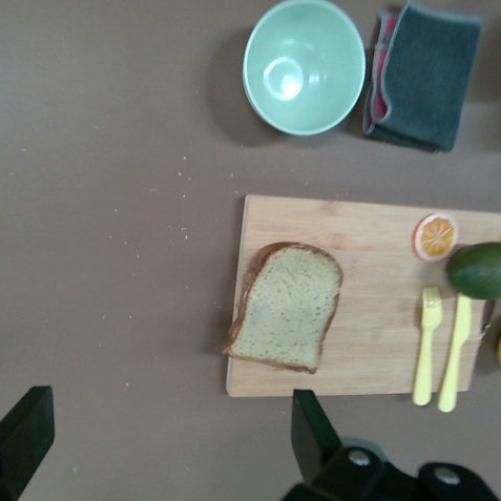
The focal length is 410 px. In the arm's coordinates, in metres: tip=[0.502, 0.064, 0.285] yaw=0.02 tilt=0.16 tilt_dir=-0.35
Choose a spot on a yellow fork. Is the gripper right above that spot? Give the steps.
Yellow fork: pixel (428, 343)
Going straight down, the gripper lands at: (150, 260)
Gap right in the image ≈ 0.337 m
Gap up in the image ≈ -0.118 m
Image right, in the arm's axes = (cos(yaw), sin(yaw)) = (cos(0.02), sin(0.02)) = (1.000, 0.020)
Image up, in the arm's axes = (-sin(yaw), cos(yaw)) = (-0.020, 1.000)
Move = gap right × image right + gap up × image up = 0.337 × (1.000, 0.020) + (-0.118) × (-0.020, 1.000) = (0.339, -0.111) m
Target = tip + move = (0.502, 0.064) + (0.339, -0.111) = (0.841, -0.047) m
Distance to move = √(0.339² + (-0.111)²) = 0.357 m
Lined up (within 0.02 m)? 0.357 ≥ 0.02, so no
